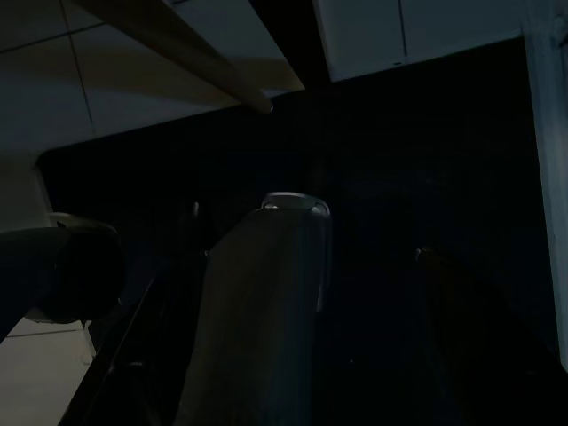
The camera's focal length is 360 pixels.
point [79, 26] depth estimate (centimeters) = 64.7
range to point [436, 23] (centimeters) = 54.7
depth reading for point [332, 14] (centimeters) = 56.4
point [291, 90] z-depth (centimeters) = 59.3
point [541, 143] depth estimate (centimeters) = 55.1
